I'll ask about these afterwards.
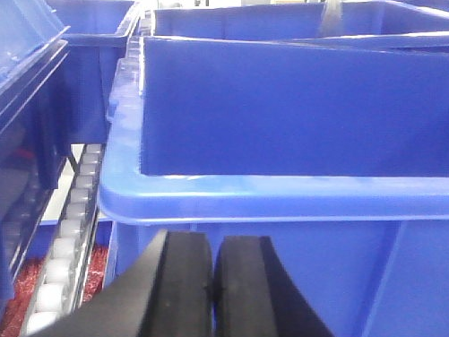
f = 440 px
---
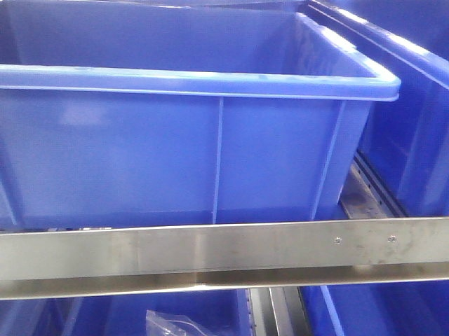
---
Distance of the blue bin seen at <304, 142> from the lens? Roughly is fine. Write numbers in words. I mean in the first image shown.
fifty-six centimetres
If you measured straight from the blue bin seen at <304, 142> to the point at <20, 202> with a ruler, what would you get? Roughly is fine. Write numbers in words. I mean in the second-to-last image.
thirty-three centimetres
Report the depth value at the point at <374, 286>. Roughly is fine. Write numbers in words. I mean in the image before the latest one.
twenty-four centimetres
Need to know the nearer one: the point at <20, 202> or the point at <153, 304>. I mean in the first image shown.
the point at <153, 304>
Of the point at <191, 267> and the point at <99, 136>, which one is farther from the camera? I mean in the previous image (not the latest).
the point at <99, 136>
